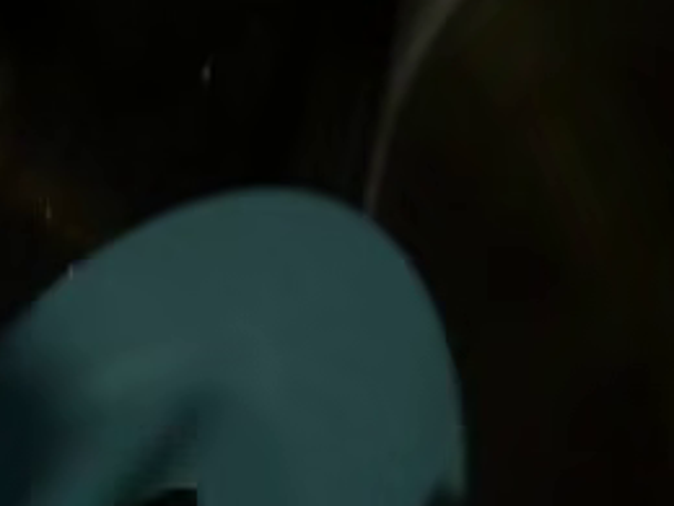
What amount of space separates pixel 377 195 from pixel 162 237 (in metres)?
0.08

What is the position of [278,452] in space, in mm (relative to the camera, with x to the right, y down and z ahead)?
(-10, 34, 178)

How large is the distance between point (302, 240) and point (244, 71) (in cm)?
15.4

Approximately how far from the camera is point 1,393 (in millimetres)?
247

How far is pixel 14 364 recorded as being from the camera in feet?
0.82

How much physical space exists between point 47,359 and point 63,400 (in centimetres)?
1.3

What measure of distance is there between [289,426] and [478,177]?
0.546 ft

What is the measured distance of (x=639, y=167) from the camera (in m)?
0.36

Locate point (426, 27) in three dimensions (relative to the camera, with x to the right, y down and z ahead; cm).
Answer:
(2.8, -7.2, 34.4)

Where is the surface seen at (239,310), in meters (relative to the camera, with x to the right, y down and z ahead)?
(-0.019, 0.011, 0.203)

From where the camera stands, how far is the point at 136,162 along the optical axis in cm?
35.3

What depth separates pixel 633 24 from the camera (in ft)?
1.13

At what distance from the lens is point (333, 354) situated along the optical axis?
0.567ft

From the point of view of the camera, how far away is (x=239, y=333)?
0.660 feet

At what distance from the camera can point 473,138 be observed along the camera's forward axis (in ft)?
1.08

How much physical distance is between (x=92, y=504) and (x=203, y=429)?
0.03 metres

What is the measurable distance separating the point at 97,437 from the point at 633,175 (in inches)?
8.56

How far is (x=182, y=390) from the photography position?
8.40 inches
